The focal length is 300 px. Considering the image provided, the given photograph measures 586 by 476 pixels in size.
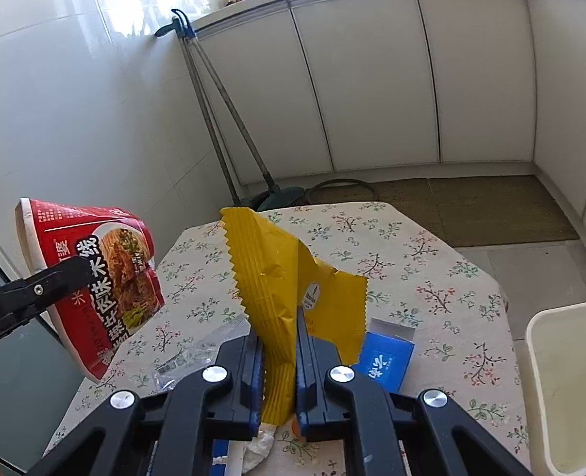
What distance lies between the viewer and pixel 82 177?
0.55 metres

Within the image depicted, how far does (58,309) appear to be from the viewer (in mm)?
126

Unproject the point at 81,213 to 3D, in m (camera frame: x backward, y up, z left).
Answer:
(-0.154, 0.016, 0.133)

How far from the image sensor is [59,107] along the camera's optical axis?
470mm

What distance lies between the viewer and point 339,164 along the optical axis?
1.09 metres

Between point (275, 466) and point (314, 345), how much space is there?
0.833 feet

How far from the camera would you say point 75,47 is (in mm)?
474

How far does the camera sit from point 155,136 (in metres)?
0.78

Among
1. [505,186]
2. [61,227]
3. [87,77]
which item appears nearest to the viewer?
[61,227]

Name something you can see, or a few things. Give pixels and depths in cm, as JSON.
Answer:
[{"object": "yellow wrapper", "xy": [275, 272], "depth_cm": 10.4}]

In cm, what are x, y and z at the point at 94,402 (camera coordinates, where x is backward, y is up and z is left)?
(-34.1, -25.9, 30.8)

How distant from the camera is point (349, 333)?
0.17 meters

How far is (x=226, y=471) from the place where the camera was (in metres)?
0.21

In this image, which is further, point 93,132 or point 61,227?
point 93,132

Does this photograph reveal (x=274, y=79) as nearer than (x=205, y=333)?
No

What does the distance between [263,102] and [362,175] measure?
461 millimetres

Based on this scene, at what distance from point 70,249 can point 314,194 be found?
104.3 centimetres

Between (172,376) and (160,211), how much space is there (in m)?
0.58
